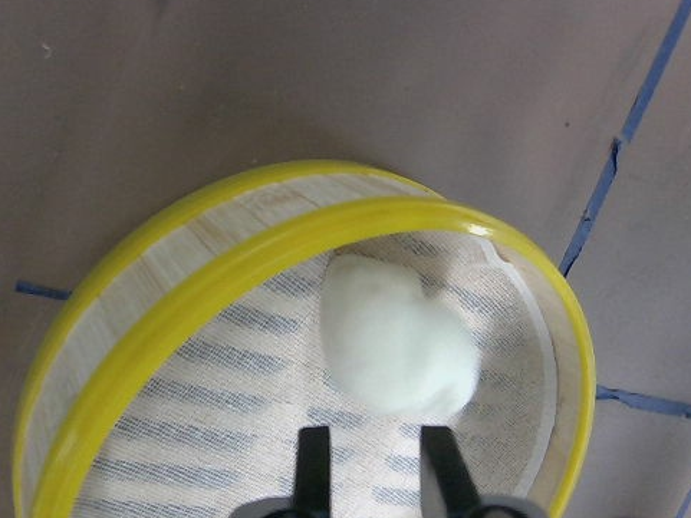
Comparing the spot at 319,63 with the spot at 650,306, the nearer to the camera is the spot at 319,63.
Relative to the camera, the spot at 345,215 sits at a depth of 7.6 inches.
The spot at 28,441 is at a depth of 8.1 inches.
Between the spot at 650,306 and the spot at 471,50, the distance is 8.2 inches.
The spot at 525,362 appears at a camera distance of 11.4 inches.
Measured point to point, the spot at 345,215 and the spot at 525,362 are 5.4 inches apart.
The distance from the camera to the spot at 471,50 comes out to 10.7 inches.
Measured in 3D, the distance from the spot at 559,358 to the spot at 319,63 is 6.3 inches.
